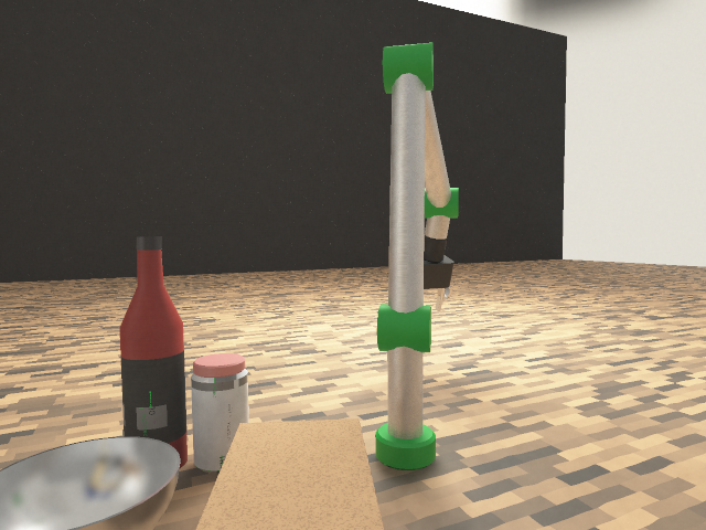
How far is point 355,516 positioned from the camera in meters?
0.356

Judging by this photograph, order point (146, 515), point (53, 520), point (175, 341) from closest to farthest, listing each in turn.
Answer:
1. point (146, 515)
2. point (53, 520)
3. point (175, 341)

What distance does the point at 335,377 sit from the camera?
3.209 ft

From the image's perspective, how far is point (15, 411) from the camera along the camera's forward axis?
80.1 centimetres

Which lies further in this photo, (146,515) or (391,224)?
(391,224)

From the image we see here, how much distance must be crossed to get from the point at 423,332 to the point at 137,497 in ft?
1.214

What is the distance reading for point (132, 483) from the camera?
508 millimetres

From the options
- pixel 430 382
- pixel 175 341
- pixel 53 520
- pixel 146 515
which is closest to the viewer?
pixel 146 515

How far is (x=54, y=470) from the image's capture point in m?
0.492

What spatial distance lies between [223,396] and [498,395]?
521mm

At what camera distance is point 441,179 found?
84.5cm

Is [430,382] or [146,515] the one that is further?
[430,382]

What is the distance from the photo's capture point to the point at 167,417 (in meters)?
0.580

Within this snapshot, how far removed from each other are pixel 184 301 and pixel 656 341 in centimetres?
182.4

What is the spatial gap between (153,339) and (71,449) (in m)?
0.142

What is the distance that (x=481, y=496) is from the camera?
1.736 feet

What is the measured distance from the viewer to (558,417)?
751mm

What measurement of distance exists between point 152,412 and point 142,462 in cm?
6.9

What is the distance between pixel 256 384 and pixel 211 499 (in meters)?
0.560

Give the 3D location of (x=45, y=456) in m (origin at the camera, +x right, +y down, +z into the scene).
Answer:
(-0.326, 0.203, 0.489)

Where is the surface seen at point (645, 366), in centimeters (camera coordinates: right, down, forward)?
(66.1, 22.8, 103.9)

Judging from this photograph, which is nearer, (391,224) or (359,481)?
(359,481)

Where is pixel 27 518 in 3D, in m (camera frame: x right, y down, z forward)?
(-0.322, 0.250, 0.455)
